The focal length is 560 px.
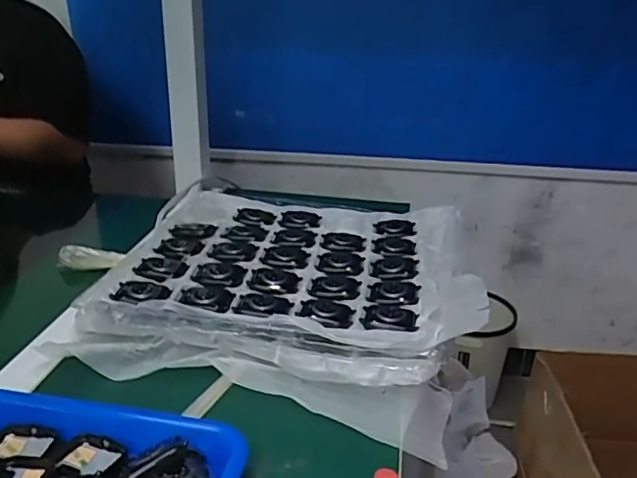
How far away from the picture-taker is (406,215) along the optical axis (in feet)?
1.986

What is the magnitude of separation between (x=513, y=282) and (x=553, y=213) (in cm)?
19.0

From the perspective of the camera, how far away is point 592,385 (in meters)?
0.893

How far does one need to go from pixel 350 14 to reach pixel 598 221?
0.696m

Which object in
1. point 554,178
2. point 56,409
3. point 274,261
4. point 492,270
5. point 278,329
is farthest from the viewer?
point 492,270

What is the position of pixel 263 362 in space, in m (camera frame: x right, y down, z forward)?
(-0.045, 0.101, 0.459)

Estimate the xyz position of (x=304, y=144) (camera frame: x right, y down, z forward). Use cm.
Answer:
(-2.9, -20.4, 120.4)

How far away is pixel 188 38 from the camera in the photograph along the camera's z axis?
69.0 cm

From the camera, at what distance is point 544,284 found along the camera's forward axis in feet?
3.859

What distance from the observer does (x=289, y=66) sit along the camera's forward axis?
915 millimetres

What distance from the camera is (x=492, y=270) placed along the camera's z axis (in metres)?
1.170

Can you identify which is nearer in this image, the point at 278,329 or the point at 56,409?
the point at 56,409

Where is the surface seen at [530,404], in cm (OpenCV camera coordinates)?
(33.9, 26.4, 89.4)

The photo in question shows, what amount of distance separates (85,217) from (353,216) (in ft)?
2.154

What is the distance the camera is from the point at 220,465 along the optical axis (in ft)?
1.197

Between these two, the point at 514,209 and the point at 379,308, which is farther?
the point at 514,209

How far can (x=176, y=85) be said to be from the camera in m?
0.713

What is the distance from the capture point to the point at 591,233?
1085 mm

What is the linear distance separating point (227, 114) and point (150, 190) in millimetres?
230

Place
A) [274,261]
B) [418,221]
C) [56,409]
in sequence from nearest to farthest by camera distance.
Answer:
[56,409] → [274,261] → [418,221]

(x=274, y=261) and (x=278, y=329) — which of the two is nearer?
(x=278, y=329)

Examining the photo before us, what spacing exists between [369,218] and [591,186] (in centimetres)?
58.3

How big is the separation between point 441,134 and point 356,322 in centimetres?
67.5
